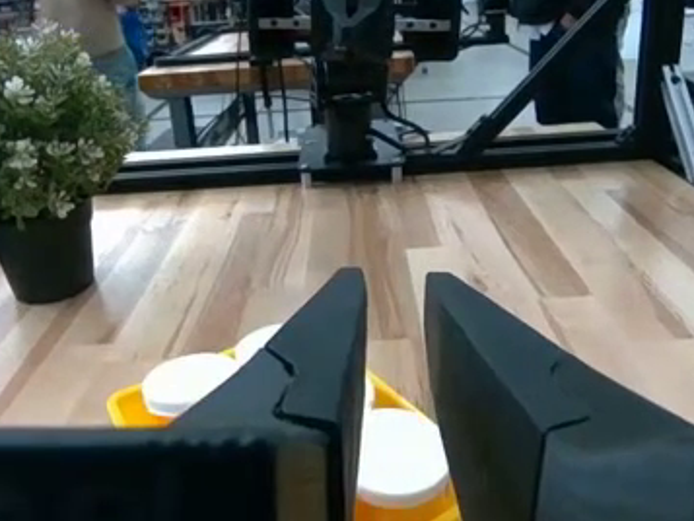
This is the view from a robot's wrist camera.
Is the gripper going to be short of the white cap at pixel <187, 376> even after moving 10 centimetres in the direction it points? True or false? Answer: true
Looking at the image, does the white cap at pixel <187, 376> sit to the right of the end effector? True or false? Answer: false
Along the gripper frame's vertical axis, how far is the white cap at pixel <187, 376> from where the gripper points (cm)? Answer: down by 12.2
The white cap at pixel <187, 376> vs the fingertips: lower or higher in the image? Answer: lower
